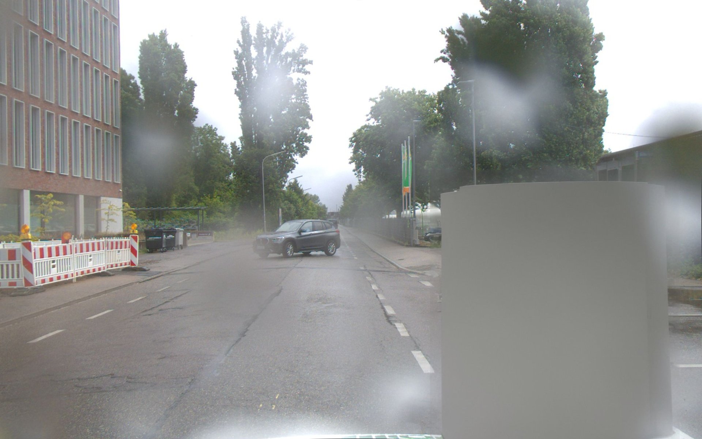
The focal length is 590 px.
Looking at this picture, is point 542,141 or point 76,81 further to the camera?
point 76,81

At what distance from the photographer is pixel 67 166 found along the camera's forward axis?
31.5 m

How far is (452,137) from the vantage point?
118 feet

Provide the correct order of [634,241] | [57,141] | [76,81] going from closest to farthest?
1. [634,241]
2. [57,141]
3. [76,81]

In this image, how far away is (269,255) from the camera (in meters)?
24.0

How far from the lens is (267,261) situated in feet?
67.5

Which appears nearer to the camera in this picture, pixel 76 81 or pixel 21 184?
pixel 21 184

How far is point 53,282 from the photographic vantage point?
14094mm

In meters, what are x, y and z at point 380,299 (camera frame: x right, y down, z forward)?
(0.45, 1.51, 11.26)

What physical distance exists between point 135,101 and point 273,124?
58.0ft

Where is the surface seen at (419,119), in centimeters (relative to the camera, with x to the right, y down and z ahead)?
(493, -717, 4621)

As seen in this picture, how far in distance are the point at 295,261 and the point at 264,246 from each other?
5972 mm

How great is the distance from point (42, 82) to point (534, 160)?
77.9 feet

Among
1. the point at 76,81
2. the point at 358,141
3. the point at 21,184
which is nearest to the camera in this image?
the point at 21,184

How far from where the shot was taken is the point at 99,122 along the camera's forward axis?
35477 millimetres

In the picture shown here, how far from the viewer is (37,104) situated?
28.8 metres

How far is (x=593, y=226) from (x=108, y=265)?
17283 millimetres

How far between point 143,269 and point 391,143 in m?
29.4

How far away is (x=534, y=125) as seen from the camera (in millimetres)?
22491

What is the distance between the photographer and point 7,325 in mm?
9536

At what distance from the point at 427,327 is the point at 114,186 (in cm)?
3391

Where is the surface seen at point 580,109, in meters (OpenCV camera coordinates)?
(8.48, -3.86, 22.35)
